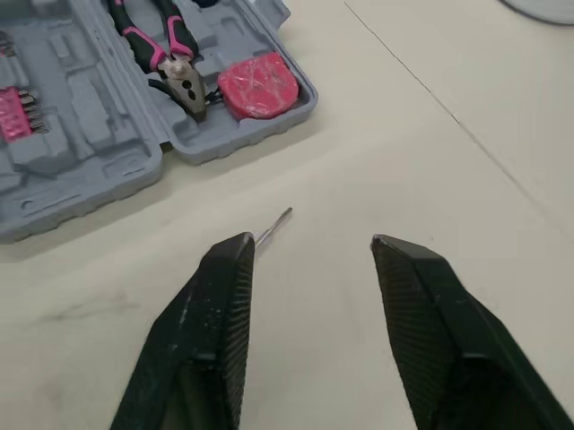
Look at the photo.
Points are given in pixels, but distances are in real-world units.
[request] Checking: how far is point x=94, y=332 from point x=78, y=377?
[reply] My estimate is 2.5 centimetres.
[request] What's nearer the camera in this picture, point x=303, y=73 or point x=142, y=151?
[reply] Point x=142, y=151 is nearer.
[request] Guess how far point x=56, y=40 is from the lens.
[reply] Somewhere near 27.3 centimetres.
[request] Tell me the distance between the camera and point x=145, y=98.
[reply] It's 25.4 centimetres away.
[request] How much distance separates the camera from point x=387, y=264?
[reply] 9.2 centimetres from the camera.
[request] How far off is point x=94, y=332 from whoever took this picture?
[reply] 20.5 centimetres from the camera.
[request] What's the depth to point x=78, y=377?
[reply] Its depth is about 19.5 centimetres.
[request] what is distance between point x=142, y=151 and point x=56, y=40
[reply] Looks like 12.8 centimetres.
